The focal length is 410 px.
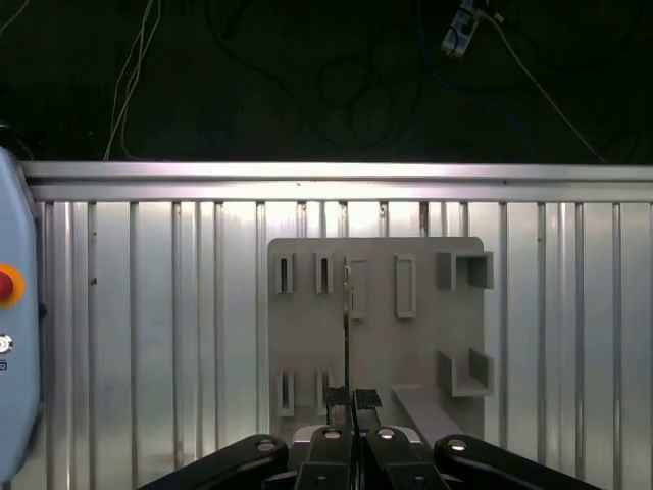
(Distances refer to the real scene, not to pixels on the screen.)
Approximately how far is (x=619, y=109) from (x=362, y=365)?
54.69 inches

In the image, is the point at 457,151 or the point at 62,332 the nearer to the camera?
the point at 62,332

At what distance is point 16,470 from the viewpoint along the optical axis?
1.142 ft

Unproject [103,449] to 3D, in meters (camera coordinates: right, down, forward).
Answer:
(-0.211, 0.189, 0.381)

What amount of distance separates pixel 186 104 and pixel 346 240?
102.1 cm

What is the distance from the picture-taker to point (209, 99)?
120.7 cm

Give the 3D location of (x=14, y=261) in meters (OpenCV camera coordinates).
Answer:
(-0.268, 0.009, 0.345)

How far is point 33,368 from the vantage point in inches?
13.64

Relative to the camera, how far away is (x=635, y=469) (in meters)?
0.405

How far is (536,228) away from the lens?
40.2cm

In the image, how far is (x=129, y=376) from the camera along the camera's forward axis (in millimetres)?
382

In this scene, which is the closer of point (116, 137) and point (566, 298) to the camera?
point (566, 298)

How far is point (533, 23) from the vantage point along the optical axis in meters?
1.262

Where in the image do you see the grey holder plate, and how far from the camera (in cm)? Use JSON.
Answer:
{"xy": [306, 336], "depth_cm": 38.3}

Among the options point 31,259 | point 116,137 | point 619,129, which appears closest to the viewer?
point 31,259

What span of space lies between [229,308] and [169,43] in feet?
3.703

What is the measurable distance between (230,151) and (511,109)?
883 millimetres

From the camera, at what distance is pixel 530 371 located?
0.401 meters
